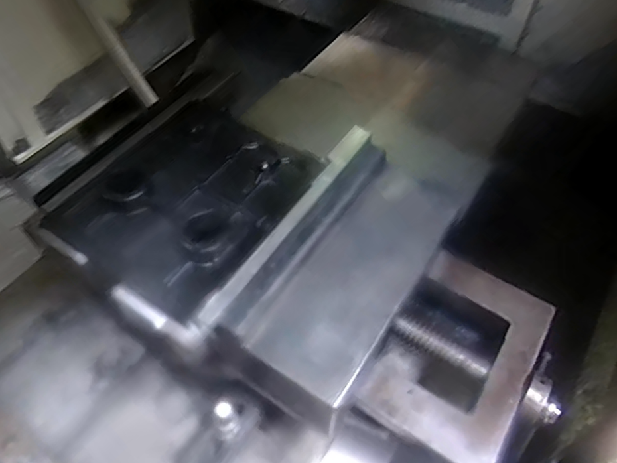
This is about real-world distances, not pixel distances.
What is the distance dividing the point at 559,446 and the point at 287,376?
65.4 centimetres

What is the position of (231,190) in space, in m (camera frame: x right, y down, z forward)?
(-0.087, -0.047, 0.546)

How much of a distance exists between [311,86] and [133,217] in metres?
0.690

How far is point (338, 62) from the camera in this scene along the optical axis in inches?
59.36

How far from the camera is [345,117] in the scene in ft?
3.610

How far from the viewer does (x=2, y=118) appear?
1268 millimetres

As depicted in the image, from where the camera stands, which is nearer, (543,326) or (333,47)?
(543,326)

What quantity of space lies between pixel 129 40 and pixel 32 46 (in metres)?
0.501

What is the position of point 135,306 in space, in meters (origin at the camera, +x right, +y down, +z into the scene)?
(-0.167, 0.072, 0.465)

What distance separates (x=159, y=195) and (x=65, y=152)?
1.199 metres

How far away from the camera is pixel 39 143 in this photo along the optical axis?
1402 mm

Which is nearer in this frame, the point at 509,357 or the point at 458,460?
the point at 458,460

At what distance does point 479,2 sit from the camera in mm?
1320

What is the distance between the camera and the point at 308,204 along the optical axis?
1.771 ft

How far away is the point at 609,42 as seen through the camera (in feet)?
3.941

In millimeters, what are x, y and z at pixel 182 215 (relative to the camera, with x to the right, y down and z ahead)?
(-134, -17, 514)

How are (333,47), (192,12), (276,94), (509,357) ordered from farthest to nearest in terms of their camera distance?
(192,12), (333,47), (276,94), (509,357)

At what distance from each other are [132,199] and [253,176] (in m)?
0.137

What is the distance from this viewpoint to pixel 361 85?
1525 mm

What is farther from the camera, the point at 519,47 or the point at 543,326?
the point at 519,47

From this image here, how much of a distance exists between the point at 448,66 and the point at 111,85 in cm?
99.3

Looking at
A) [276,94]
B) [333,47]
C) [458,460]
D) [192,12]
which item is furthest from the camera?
[192,12]

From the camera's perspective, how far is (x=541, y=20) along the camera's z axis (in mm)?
1285
